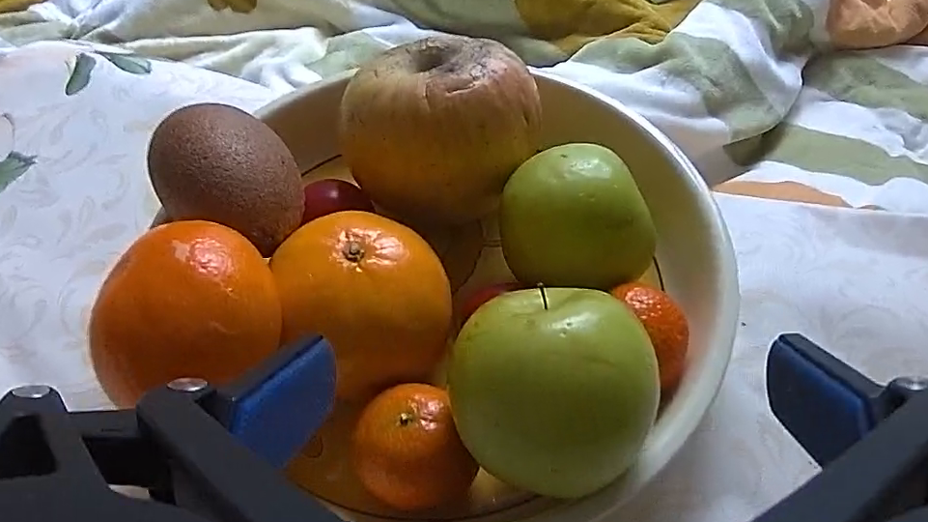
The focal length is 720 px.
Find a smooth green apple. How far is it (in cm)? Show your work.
Location: (554, 373)
Edges: (449, 392), (659, 392)
Size in pixels = 659 - 449 = 210 px
True size: about 5.1 cm
Depth = focal length * true size / size in pixels = 720 * 5.1 / 210 = 17.5 cm
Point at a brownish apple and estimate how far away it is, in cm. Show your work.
Location: (436, 120)
Edges: (339, 128), (539, 128)
Size in pixels = 539 - 339 = 200 px
True size: about 6.8 cm
Depth = focal length * true size / size in pixels = 720 * 6.8 / 200 = 24.5 cm
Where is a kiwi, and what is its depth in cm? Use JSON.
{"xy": [216, 164], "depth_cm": 20.0}
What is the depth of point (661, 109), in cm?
50.2
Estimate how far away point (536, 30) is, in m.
0.649
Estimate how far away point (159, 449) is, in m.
0.076
